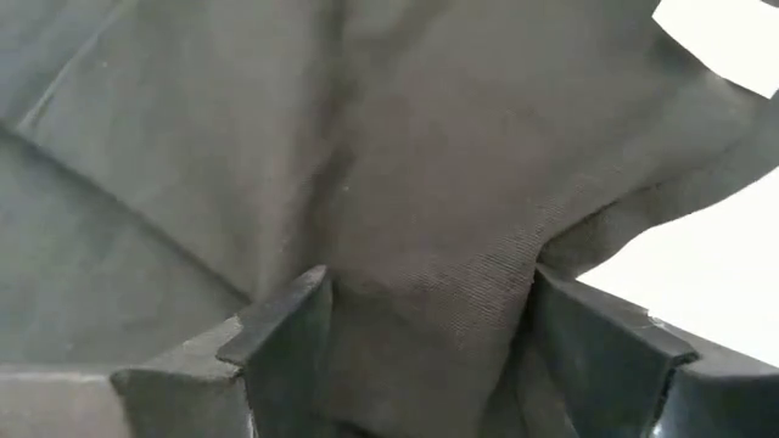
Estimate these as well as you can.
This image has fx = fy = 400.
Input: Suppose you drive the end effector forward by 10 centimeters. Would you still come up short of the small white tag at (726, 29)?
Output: nope
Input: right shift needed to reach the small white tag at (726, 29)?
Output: yep
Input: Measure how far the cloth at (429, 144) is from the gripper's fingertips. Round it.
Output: My estimate: 2 inches.
